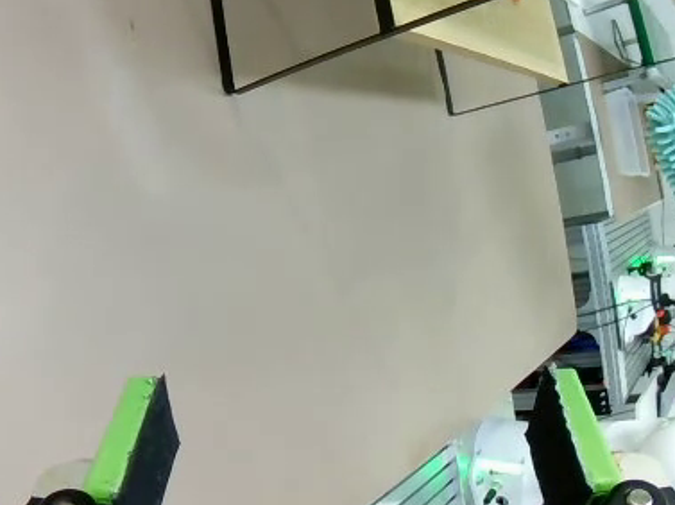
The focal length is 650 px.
**From the camera, how far is the point at (x=597, y=244)?
[A] 1990 mm
[B] 3775 mm**
A

**How far does the camera sit from the point at (x=564, y=140)?
[A] 2000 mm
[B] 4265 mm
[C] 440 mm
[D] 938 mm**
A

**the point at (x=178, y=308) or the point at (x=56, y=276) nearer to camera
[A] the point at (x=56, y=276)
[B] the point at (x=178, y=308)**
A

**what depth is the point at (x=427, y=294) at
[A] 709 mm
[B] 1532 mm
[C] 7167 mm
[D] 3314 mm**
A

**How far is the point at (x=427, y=294) located from the point at (x=56, y=276)?
[A] 1441 mm
[B] 240 mm
[C] 436 mm
[D] 793 mm**
C

**Is the point at (x=450, y=357) less than 400 mm out from the lens?
[A] No
[B] Yes**
A

**What's the length of the vector from the point at (x=627, y=128) to the point at (x=450, y=357)?
[A] 1811 mm
[B] 920 mm**
A

